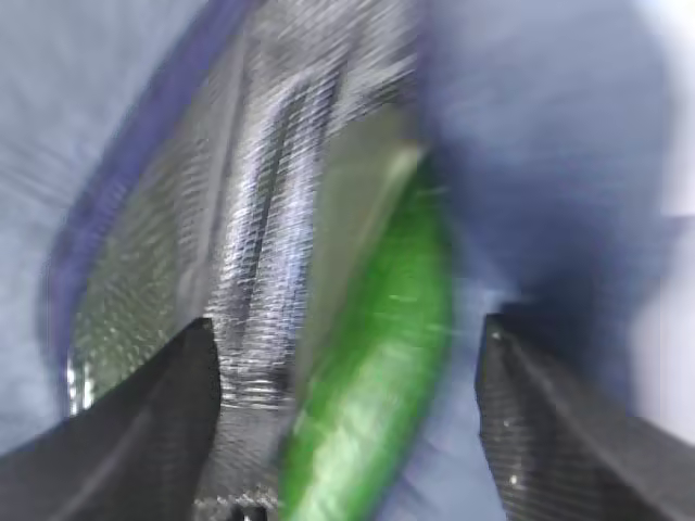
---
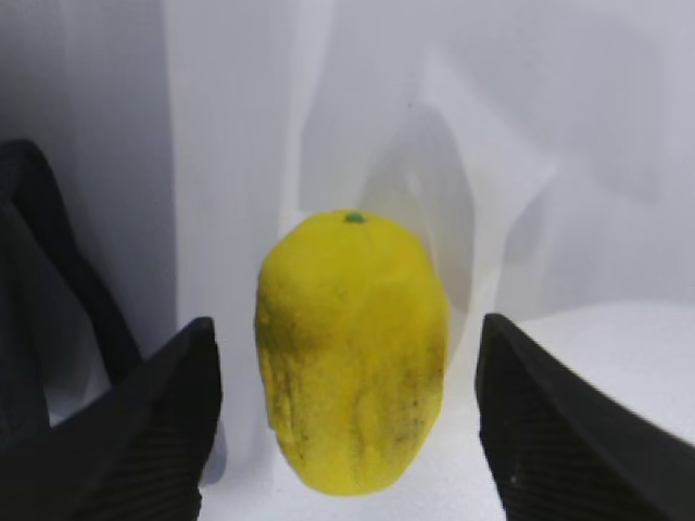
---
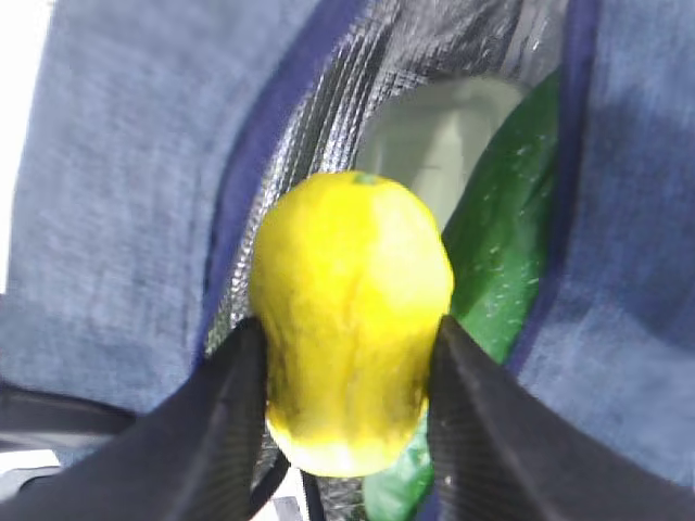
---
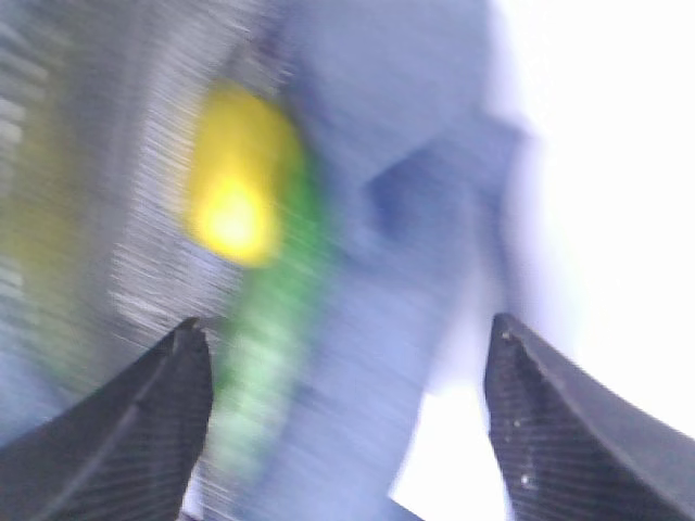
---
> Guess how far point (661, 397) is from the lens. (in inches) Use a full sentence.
The distance from the camera to point (661, 397) is 6.6 inches.
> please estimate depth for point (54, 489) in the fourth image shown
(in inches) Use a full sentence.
The picture puts point (54, 489) in the fourth image shown at a depth of 2.4 inches.
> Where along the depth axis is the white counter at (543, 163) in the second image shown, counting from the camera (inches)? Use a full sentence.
The white counter at (543, 163) in the second image shown sits 4.8 inches from the camera.
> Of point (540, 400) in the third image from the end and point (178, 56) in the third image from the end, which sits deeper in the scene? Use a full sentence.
Ranking point (540, 400) in the third image from the end and point (178, 56) in the third image from the end by depth, the farther comes out as point (178, 56) in the third image from the end.
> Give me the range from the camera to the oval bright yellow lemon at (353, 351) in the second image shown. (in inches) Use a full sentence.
The z-distance from the camera to the oval bright yellow lemon at (353, 351) in the second image shown is 4.6 inches.
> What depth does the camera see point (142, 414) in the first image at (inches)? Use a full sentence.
The range from the camera to point (142, 414) in the first image is 3.2 inches.
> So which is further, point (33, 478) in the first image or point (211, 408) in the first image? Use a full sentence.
Seen from the camera, of point (33, 478) in the first image and point (211, 408) in the first image the further one is point (211, 408) in the first image.
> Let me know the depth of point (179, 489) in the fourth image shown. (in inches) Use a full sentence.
As far as I can tell, point (179, 489) in the fourth image shown is 4.0 inches from the camera.
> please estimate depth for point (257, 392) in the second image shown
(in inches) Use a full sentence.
The range from the camera to point (257, 392) in the second image shown is 7.2 inches.
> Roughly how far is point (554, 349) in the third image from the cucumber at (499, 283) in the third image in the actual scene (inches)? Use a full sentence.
The direct distance between point (554, 349) in the third image and the cucumber at (499, 283) in the third image works out to 1.2 inches.
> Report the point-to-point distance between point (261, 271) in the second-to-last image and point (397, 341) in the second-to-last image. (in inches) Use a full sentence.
Point (261, 271) in the second-to-last image and point (397, 341) in the second-to-last image are 1.3 inches apart.
